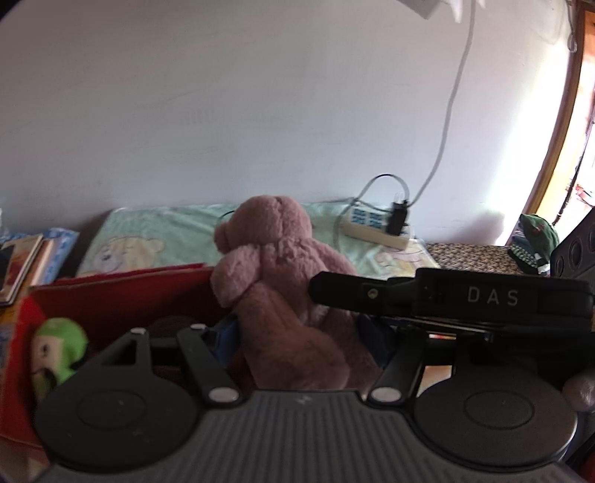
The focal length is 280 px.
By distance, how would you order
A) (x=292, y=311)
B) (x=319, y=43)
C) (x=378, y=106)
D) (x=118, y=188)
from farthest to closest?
1. (x=378, y=106)
2. (x=118, y=188)
3. (x=319, y=43)
4. (x=292, y=311)

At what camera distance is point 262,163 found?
634 millimetres

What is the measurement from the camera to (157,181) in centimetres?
57.5

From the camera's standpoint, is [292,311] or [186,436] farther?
[292,311]

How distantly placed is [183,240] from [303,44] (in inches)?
19.42

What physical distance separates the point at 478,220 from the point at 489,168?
9.54 inches

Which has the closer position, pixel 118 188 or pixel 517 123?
pixel 118 188

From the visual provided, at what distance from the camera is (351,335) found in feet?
0.434

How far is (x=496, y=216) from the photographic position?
1.039 m

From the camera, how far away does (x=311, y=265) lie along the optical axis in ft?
0.500

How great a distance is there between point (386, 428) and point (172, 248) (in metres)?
0.530

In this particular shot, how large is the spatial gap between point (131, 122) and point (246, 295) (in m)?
0.576

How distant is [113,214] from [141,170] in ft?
0.426

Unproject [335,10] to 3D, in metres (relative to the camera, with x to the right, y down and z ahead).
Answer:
(0.064, -0.524, 0.447)

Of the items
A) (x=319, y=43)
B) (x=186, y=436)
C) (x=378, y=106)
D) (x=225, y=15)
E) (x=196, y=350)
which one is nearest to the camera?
(x=186, y=436)

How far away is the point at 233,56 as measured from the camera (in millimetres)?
464

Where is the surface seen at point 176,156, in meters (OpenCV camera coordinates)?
(-0.298, -0.204, 0.559)

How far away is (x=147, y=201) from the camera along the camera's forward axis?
1.948 ft

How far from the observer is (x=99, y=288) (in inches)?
9.43

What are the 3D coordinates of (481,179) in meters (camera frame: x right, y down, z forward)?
(0.660, -0.254, 0.877)

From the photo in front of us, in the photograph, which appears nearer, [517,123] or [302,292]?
[302,292]

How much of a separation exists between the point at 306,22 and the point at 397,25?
0.771 ft

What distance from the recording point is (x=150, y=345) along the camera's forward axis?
0.268 feet
